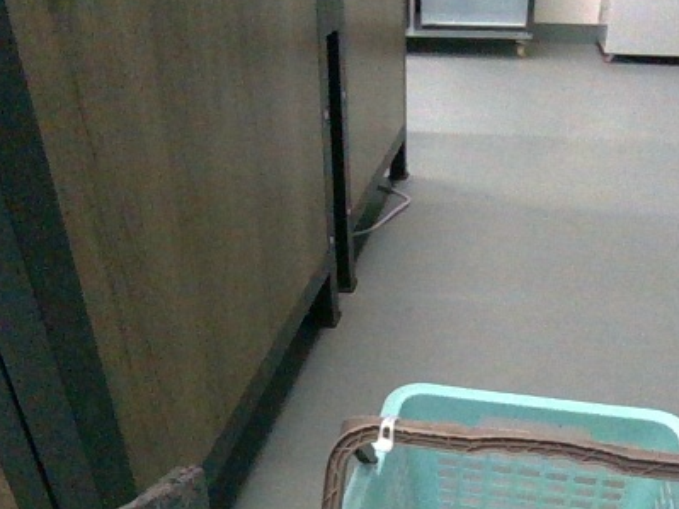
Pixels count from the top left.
Input: Distance between end-effector fingertips and the brown handle at (361, 429)?
(a) 176 millimeters
(b) 45 millimeters
(c) 89 millimeters
(d) 348 millimeters
Output: (d) 348 millimeters
